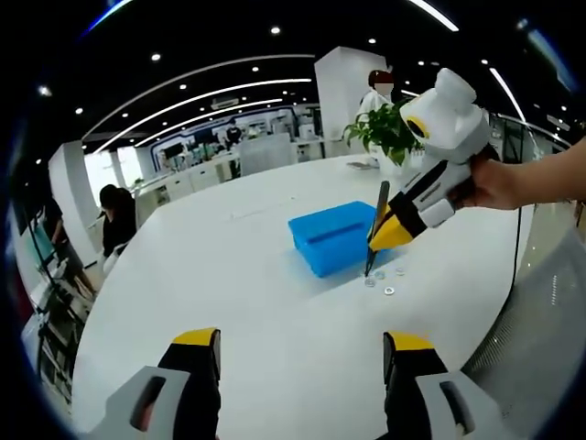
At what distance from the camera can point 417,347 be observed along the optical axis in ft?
0.246

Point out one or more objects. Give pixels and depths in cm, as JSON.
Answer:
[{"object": "tweezers", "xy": [375, 230], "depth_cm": 20.1}]

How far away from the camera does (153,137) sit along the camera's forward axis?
3.697 metres

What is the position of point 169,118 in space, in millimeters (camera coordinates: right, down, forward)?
(-3623, -3220, 3555)

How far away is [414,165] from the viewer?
34.20 inches

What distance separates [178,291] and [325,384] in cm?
30.6

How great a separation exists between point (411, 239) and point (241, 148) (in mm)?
1647

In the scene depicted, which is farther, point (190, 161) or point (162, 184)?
point (190, 161)

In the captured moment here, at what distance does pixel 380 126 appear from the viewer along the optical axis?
605 millimetres

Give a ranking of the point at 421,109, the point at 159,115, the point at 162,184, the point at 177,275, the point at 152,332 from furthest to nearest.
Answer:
the point at 159,115 > the point at 162,184 > the point at 177,275 > the point at 152,332 > the point at 421,109

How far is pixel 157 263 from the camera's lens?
400 mm

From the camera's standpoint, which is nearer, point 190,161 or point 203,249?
point 203,249

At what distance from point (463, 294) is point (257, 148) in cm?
170.9

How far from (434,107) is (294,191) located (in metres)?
0.593

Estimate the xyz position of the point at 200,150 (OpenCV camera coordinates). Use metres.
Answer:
(-2.758, -2.333, 4.297)

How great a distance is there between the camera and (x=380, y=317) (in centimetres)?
22.2

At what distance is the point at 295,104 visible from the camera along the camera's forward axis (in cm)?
442.5

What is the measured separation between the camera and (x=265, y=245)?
1.328ft
